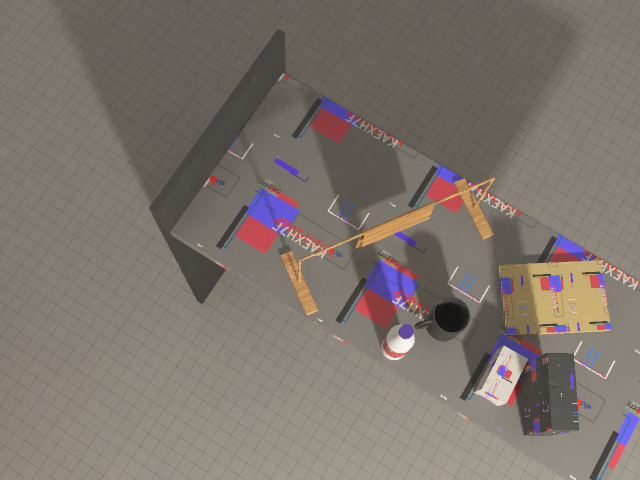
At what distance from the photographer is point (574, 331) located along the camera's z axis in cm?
201.9

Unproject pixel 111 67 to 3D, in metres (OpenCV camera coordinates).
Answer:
(-0.756, -0.626, 3.095)

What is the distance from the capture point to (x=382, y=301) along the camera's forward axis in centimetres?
204.0

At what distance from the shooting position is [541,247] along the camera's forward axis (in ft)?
6.854

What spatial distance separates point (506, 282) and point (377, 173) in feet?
1.356

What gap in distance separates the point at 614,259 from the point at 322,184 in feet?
4.384

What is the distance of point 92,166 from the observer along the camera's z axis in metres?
2.990

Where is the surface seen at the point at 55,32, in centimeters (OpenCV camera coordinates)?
(-96.9, -76.0, 312.6)

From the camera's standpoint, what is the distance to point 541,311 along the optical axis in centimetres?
202.9

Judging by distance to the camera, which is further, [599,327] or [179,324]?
[179,324]

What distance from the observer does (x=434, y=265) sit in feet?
6.785

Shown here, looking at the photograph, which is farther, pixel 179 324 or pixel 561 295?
pixel 179 324

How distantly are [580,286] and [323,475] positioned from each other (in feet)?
3.678

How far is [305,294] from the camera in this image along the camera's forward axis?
2.026 m

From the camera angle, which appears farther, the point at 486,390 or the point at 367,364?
the point at 367,364

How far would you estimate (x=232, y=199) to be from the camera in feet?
6.880

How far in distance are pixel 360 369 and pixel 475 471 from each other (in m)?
0.491

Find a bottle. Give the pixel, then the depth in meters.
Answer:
(398, 341), 1.839 meters

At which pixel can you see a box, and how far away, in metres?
(501, 375), 1.920 metres
